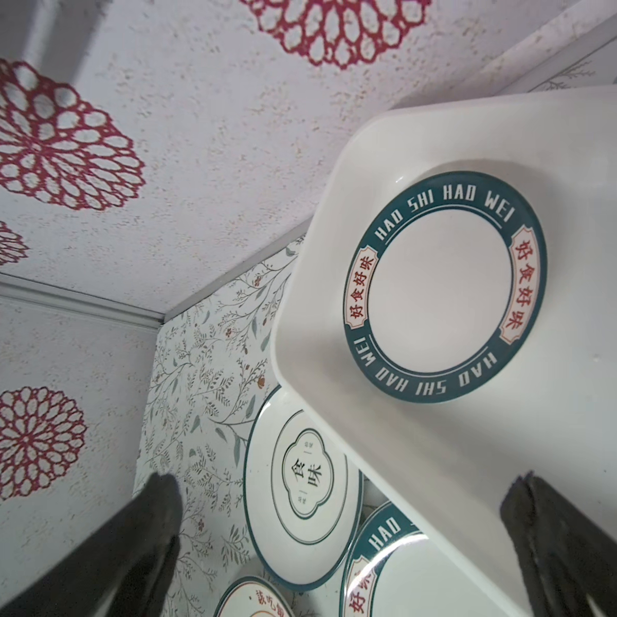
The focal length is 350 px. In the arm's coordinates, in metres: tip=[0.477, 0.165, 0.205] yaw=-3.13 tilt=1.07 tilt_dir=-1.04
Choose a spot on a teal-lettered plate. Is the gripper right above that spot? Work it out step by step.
Teal-lettered plate: at (401, 579)
Going straight down, the gripper lands at: (548, 480)
Error right in the image ≈ -0.120 m
Error up in the image ≈ -0.070 m
Image right, in the arm's axes = (cos(yaw), sin(yaw)) = (cos(-3.13), sin(-3.13)) = (-1.000, -0.012)
Image up, in the arm's axes = (-sin(yaw), cos(yaw)) = (0.012, -1.000)
Move = error right × image right + error up × image up = -0.120 × (-1.000, -0.012) + (-0.070) × (0.012, -1.000) = (0.119, 0.071) m
Target = tip + move = (0.477, 0.165) + (0.119, 0.071) = (0.596, 0.236) m
Distance to move = √(0.119² + 0.071²) = 0.139 m
Lined up (within 0.02 m)? 0.139 ≥ 0.02, so no
